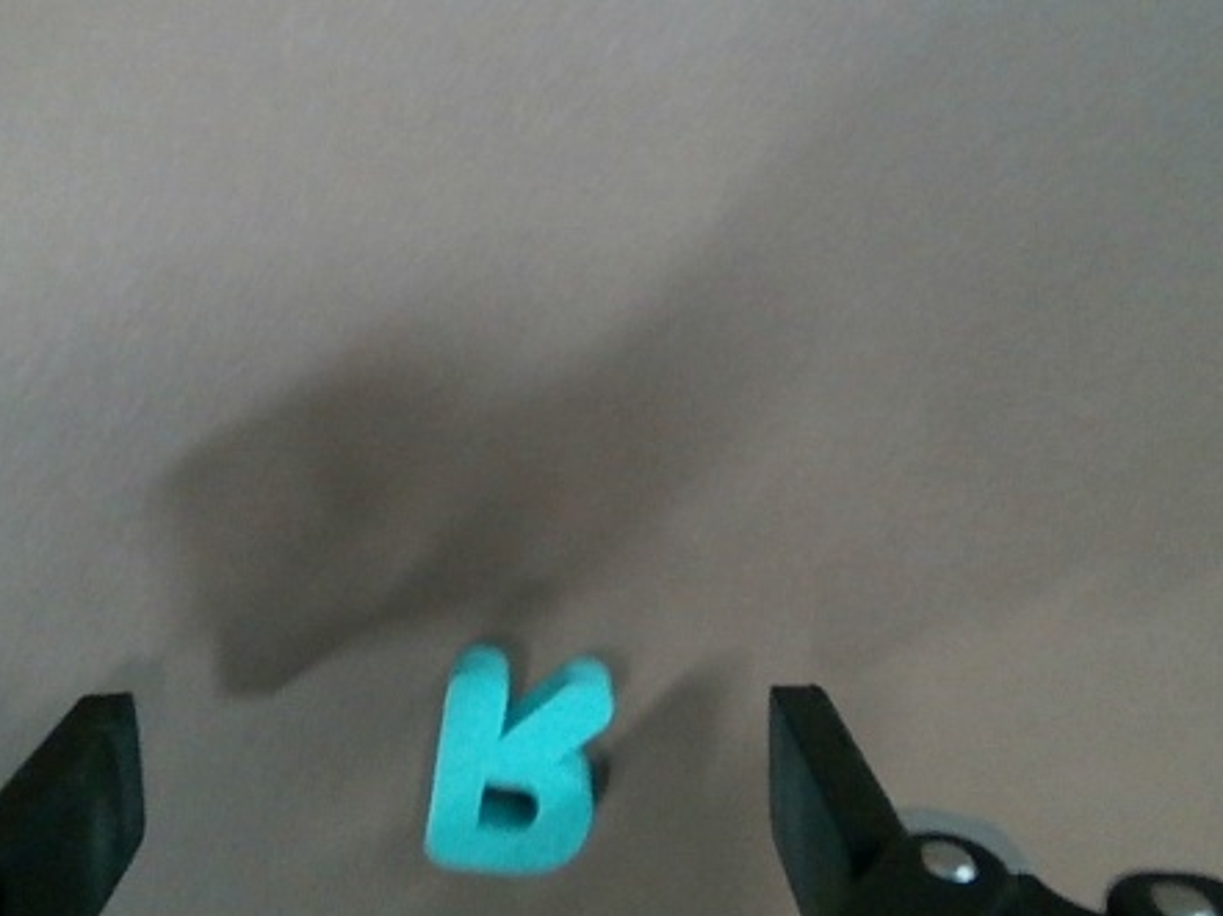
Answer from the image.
Prompt: Quick check: width of the teal R-like letter? Measure in cm.
Response: The true width of the teal R-like letter is 2.4 cm.

Prompt: what depth is the teal R-like letter at
Measure in cm.
Response: The teal R-like letter lies at roughly 16.3 cm from the camera.

